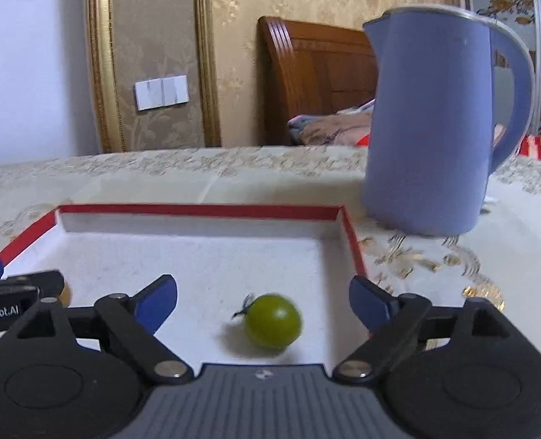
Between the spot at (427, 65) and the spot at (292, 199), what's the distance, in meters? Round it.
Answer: 0.22 meters.
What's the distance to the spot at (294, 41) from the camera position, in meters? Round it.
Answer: 1.10 meters.
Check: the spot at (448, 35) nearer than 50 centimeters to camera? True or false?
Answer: True.
